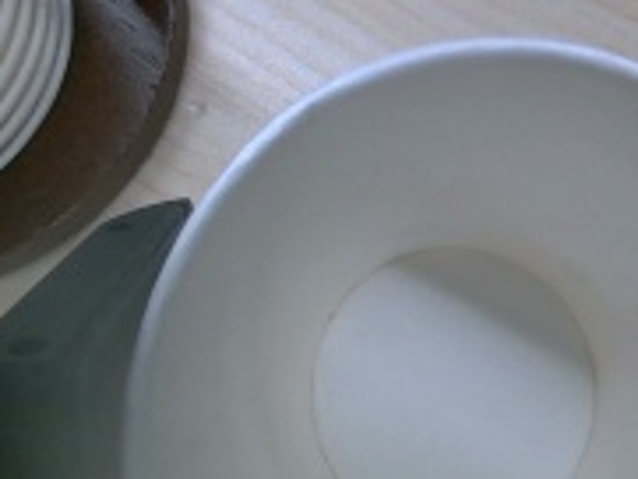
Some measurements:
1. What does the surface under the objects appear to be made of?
Light-coloured wood
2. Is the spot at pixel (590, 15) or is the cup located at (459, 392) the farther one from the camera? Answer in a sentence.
It would be the spot at pixel (590, 15).
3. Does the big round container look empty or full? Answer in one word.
Empty
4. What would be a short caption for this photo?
Looking down into a white cup
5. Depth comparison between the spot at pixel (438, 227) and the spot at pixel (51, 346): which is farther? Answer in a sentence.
The spot at pixel (438, 227) is further away.
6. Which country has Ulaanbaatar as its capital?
Mongolia
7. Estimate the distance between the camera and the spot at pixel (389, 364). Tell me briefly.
Close to 0.132 metres.
